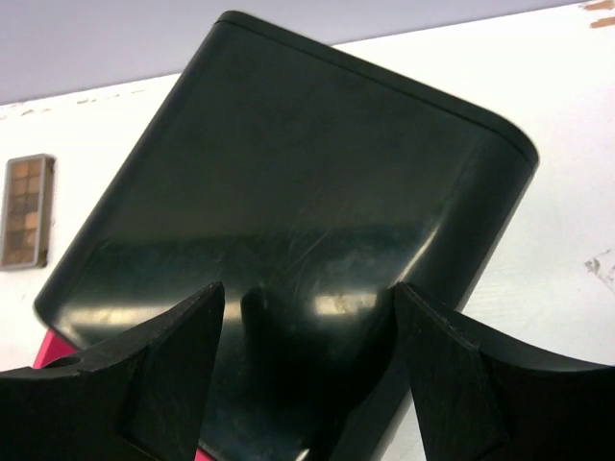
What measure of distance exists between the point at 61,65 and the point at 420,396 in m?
0.477

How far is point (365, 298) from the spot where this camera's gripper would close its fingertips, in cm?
2.7

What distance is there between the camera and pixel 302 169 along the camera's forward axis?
0.573 ft

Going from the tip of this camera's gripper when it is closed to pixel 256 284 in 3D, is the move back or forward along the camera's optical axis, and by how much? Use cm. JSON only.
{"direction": "forward", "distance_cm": 2.0}

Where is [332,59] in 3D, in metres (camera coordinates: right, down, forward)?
(0.010, -0.085, 0.183)

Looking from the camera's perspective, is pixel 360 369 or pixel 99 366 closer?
pixel 99 366

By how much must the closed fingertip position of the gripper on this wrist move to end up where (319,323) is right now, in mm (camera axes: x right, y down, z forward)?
(5, 15, 12)

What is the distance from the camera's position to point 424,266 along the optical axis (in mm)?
161

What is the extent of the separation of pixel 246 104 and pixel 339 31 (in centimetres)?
24.6

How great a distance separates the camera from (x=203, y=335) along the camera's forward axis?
0.121 m

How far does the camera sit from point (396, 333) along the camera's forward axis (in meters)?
0.157

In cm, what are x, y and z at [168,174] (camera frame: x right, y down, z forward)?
(-7.2, -2.9, 18.8)

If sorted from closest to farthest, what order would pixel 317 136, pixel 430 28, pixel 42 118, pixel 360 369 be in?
pixel 360 369
pixel 317 136
pixel 430 28
pixel 42 118

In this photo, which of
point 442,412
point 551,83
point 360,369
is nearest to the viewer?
point 442,412

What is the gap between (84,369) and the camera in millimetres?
67

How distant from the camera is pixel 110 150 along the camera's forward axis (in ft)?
1.371

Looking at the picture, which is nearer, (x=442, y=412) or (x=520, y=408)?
(x=520, y=408)

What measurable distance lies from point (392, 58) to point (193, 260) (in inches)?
12.28

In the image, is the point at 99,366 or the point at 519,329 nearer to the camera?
the point at 99,366

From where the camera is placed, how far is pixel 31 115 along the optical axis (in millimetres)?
448

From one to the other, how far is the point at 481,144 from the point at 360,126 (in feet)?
0.175

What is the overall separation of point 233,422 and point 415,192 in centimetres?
12.5

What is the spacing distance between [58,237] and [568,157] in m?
0.514

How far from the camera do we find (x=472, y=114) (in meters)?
0.166

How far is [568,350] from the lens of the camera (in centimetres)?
30.1

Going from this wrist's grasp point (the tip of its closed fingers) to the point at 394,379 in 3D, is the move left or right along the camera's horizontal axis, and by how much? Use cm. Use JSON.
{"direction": "right", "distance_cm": 3.6}

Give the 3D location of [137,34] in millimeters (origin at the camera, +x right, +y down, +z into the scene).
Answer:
(-172, -196, 368)
